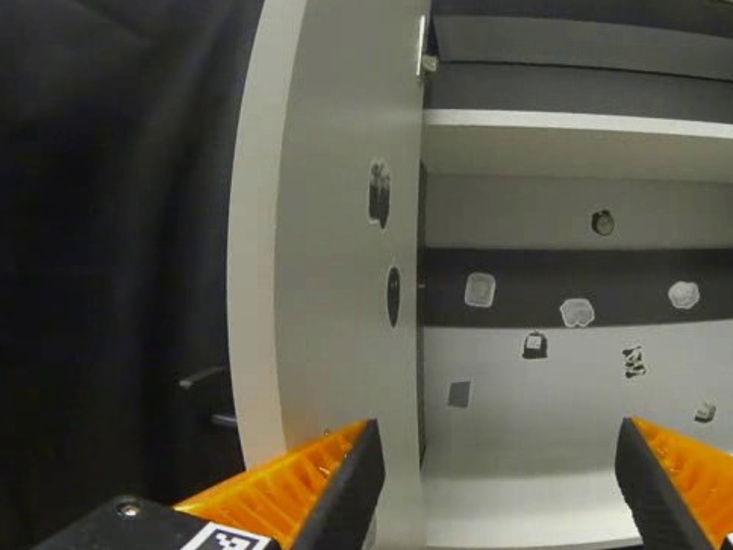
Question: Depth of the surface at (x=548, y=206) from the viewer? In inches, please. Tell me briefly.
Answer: 23 inches, roughly.

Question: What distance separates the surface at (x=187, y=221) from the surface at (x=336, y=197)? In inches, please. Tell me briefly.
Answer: approx 26 inches

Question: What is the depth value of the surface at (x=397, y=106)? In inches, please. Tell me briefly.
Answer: Roughly 10 inches.

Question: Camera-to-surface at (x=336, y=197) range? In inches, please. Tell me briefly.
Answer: Depth: 7 inches.

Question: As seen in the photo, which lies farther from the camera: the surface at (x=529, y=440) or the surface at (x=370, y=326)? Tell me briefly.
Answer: The surface at (x=529, y=440), I'd say.

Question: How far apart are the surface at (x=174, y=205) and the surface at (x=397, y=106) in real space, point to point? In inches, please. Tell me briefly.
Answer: Estimated: 22 inches.

